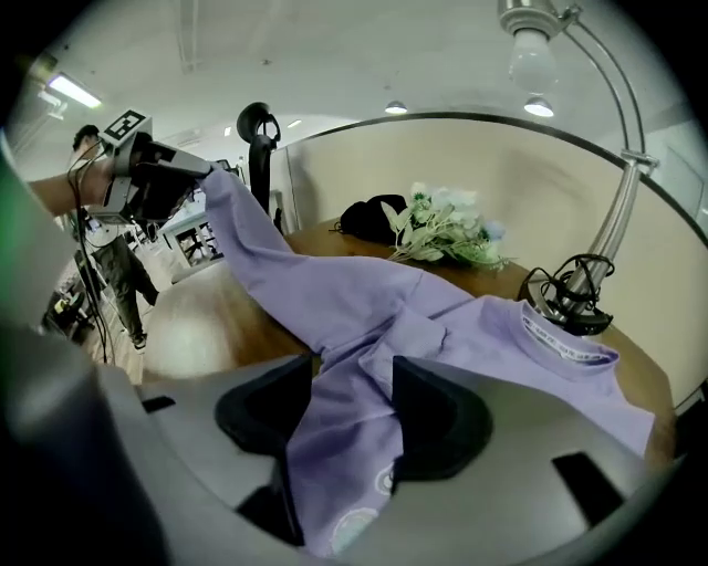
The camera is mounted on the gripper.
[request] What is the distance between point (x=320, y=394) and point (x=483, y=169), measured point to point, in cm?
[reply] 42.5 centimetres
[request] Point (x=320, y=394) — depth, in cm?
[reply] 11.2 centimetres
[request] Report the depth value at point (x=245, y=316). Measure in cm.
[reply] 19.2 centimetres
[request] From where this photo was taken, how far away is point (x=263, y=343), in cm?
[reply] 16.3 centimetres
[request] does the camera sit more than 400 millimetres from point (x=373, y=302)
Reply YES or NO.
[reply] NO
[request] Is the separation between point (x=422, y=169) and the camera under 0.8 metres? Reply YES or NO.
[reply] YES
